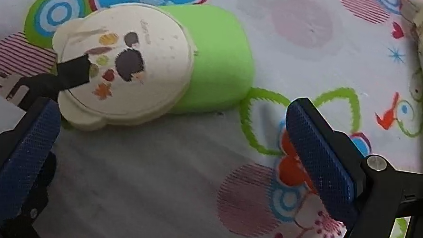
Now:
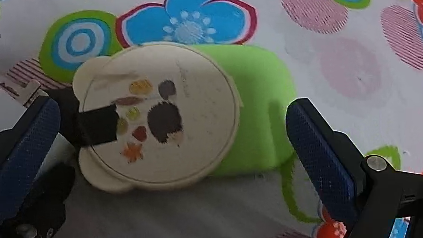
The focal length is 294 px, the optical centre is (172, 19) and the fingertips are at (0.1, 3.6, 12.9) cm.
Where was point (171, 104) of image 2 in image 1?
[134, 50]
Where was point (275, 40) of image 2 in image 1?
[229, 0]
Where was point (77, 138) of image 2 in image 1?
[56, 84]
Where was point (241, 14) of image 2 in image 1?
out of view
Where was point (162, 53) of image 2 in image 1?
[126, 11]
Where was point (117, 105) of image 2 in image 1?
[89, 54]
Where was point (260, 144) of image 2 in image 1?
[216, 84]
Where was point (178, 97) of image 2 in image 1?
[140, 45]
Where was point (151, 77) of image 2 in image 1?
[118, 31]
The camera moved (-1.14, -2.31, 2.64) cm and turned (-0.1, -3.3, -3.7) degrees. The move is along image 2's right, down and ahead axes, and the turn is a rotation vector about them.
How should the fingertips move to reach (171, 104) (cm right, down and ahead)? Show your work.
Same point in image 1: (134, 50)
Lens distortion: small
Without the rotation = (134, 50) rotated by (0.1, 3.3, 3.7) degrees = (149, 47)
Disparity in y = 47 - 104 = -57 px
Pixels from centre = 47 - 19 = 28 px
Depth = (focal length * move down - pixels from centre * move ahead) / disparity = (294 * (-2.31) - 28 * 2.64) / (-57) = (-679.14 - 73.92) / (-57) = -753.06 / (-57) = 13.2 cm
Right of the camera = (x - centre x) * depth / focal length = (171 - 172) * 13.2 / 294 = 0.0 cm
Down from the camera = (y - centre y) * depth / focal length = (104 - 19) * 13.2 / 294 = 3.8 cm
From the fingertips = (right, down, depth) - fingertips = (0.0, 3.8, 13.2) - (0.1, 3.6, 12.9) = (-0.1, 0.2, 0.3) cm
Would the fingertips close on that exact spot? yes
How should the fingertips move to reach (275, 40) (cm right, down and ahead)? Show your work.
Same point in image 1: (229, 0)
Lens distortion: small
Without the rotation = (229, 0) rotated by (0.1, 3.3, 3.7) degrees = (248, 4)
Disparity in y = 4 - 40 = -36 px
Pixels from centre = 4 - 19 = -15 px
Depth = (focal length * move down - pixels from centre * move ahead) / disparity = (294 * (-2.31) - (-15) * 2.64) / (-36) = (-679.14 - (-39.6)) / (-36) = -639.54 / (-36) = 17.8 cm
Right of the camera: about 6.6 cm
Down from the camera: about 1.3 cm
From the fingertips = (right, down, depth) - fingertips = (6.6, 1.3, 17.8) - (0.1, 3.6, 12.9) = (6.5, -2.3, 4.9) cm
Would the fingertips close on that exact spot? no
